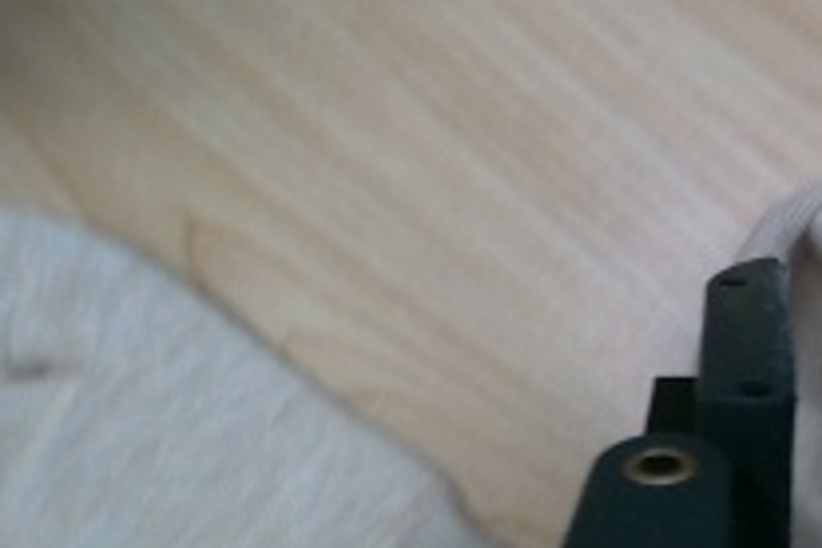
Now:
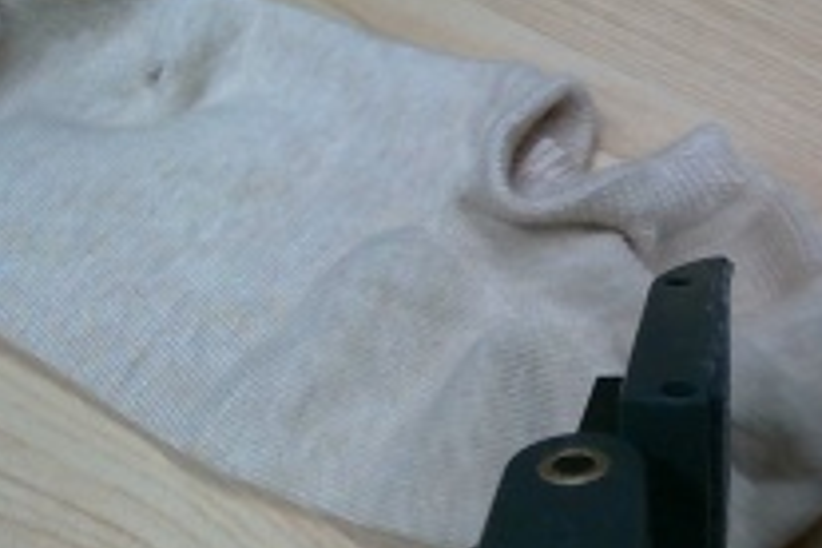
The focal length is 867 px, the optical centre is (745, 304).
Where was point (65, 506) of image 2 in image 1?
hidden
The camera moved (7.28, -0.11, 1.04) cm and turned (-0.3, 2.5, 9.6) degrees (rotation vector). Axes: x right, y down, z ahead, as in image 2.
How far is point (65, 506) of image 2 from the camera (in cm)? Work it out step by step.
In image 1: hidden, so can't triangulate
Depth by eye ≈ 11.8 cm
